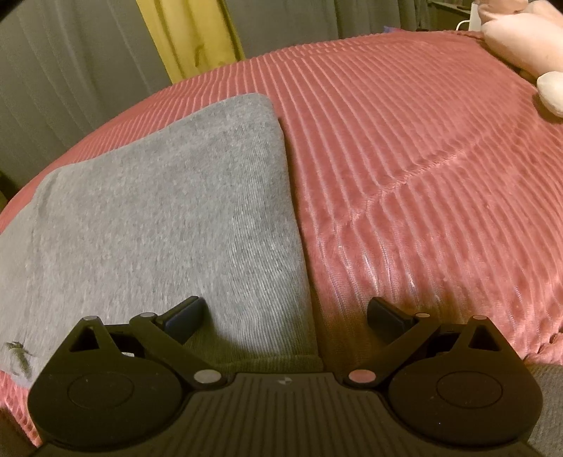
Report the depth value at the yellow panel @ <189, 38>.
33.4 inches

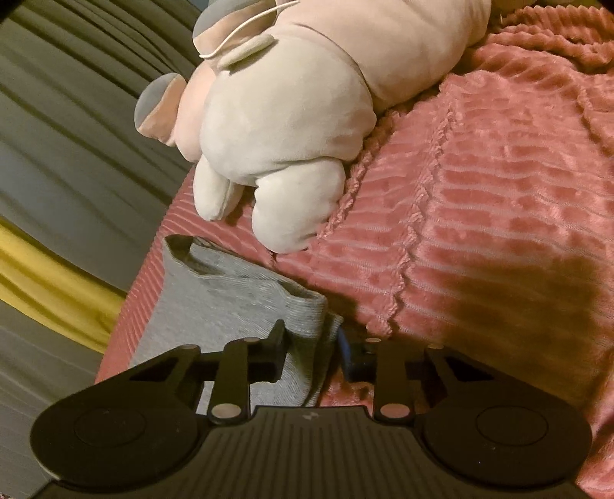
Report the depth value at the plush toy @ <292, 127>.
6.9 inches

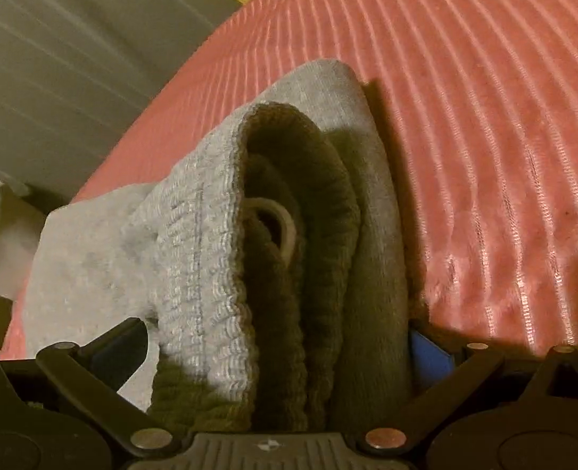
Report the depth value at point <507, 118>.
5.4 inches

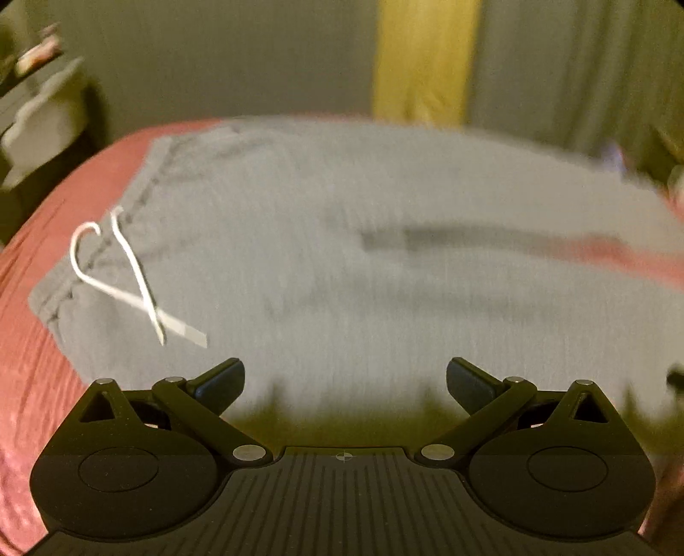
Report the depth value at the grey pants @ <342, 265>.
10.4 inches

